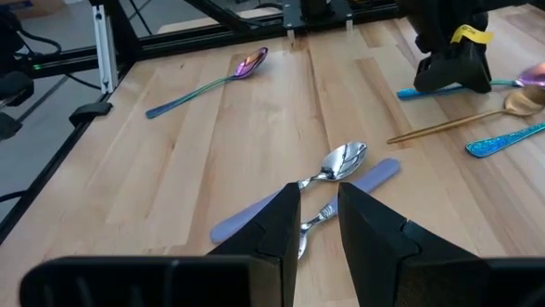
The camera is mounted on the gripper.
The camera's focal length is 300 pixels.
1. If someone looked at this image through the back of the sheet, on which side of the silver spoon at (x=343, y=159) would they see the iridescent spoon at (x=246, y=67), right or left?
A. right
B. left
A
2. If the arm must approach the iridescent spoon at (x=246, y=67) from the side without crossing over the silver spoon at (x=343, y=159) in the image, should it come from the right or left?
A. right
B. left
B
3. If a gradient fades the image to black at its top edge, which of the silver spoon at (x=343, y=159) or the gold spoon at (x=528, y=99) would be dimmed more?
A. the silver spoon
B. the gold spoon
B
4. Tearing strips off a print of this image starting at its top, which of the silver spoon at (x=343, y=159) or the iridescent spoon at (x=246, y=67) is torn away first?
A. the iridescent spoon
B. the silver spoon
A
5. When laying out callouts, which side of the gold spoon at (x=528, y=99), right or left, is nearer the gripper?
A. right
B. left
B
